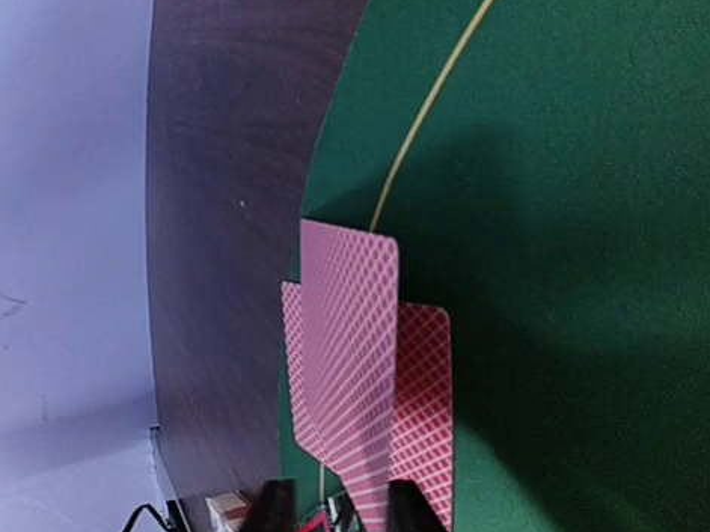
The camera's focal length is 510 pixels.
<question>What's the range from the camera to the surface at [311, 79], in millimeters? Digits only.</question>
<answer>156</answer>
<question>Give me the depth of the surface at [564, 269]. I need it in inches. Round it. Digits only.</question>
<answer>3</answer>
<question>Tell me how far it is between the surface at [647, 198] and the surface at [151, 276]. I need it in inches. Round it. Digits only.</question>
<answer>18</answer>
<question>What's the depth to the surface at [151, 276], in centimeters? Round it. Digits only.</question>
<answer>46</answer>
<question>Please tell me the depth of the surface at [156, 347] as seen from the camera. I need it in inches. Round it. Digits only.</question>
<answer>19</answer>
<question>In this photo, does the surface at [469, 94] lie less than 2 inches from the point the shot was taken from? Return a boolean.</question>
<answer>false</answer>
